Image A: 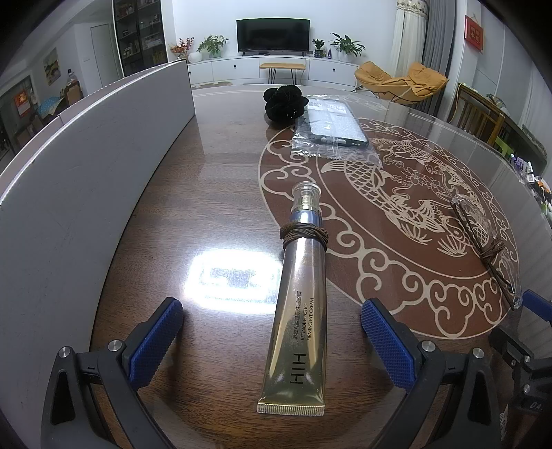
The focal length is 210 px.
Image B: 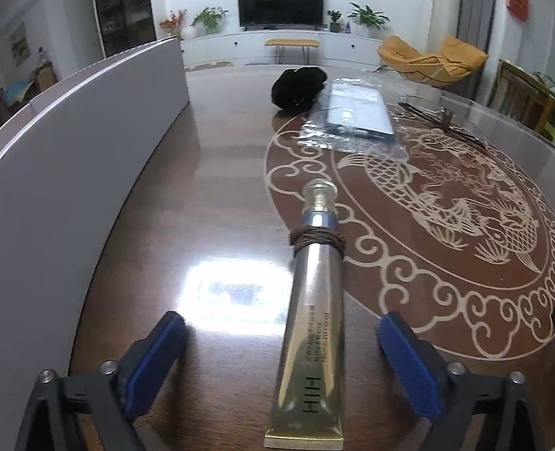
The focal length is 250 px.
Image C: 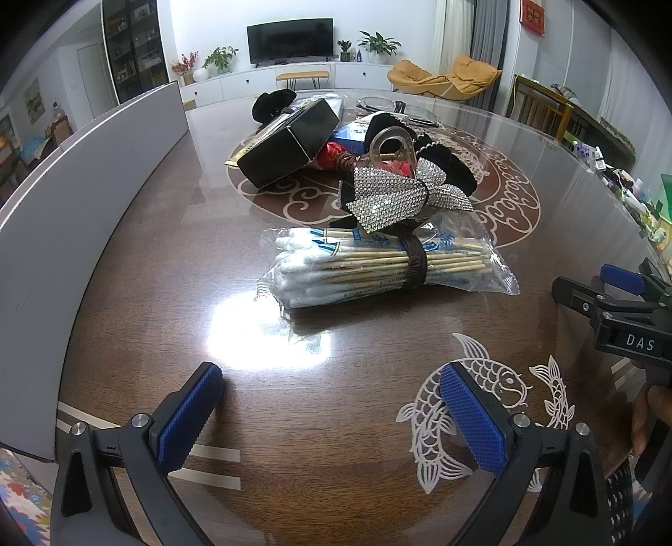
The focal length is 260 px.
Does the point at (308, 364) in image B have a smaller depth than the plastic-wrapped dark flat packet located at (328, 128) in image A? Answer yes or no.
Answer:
Yes
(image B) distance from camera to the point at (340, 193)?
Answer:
About 177 millimetres
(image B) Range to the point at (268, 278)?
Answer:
About 134 millimetres
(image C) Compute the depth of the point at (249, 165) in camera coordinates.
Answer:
About 204 millimetres
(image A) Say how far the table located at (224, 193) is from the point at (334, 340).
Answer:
About 137 millimetres
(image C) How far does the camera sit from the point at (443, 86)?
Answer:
About 1329 millimetres
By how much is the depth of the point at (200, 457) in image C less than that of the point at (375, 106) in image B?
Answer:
158 millimetres
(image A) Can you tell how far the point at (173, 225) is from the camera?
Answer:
About 153 millimetres
